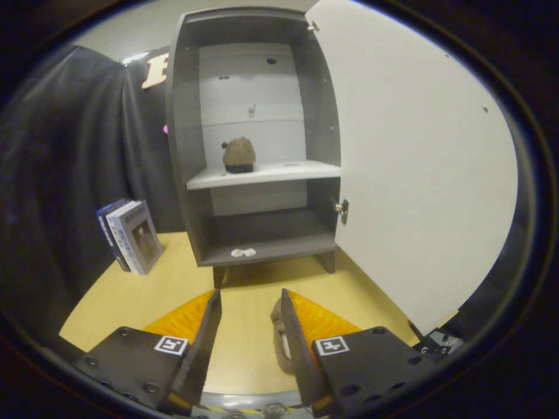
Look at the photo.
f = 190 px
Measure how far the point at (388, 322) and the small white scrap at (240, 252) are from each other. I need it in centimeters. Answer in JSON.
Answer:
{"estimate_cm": 39.9}
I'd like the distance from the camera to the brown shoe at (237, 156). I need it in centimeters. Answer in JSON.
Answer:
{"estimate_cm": 37.9}
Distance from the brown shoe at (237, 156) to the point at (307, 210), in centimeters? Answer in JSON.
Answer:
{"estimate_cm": 36.3}
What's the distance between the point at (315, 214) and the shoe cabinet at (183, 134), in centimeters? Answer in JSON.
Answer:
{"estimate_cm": 47.7}
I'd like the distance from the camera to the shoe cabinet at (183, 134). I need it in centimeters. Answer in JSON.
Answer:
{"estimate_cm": 34.4}
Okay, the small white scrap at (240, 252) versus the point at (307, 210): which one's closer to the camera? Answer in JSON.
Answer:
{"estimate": "small white scrap at (240, 252)"}
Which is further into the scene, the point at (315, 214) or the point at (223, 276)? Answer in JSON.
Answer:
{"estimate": "point at (315, 214)"}
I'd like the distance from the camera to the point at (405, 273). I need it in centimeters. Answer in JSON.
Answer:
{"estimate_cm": 23.7}
